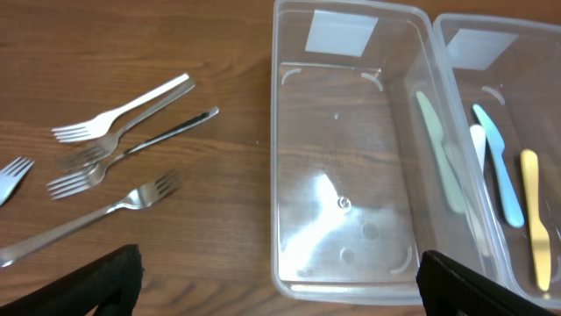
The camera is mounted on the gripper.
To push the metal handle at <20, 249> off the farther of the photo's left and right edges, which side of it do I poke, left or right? left
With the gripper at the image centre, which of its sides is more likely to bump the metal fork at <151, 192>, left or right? left
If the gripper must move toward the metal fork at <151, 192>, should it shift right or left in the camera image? left
